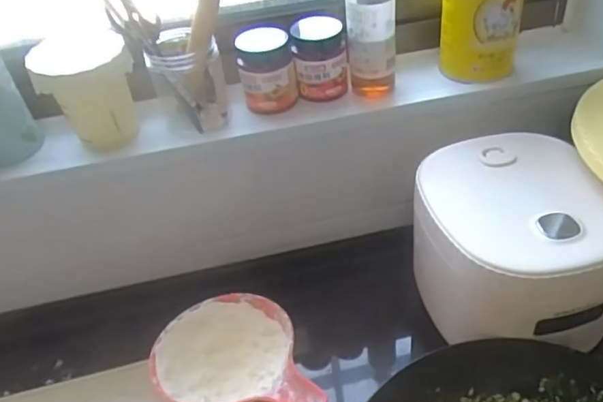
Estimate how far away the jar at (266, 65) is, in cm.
69.9
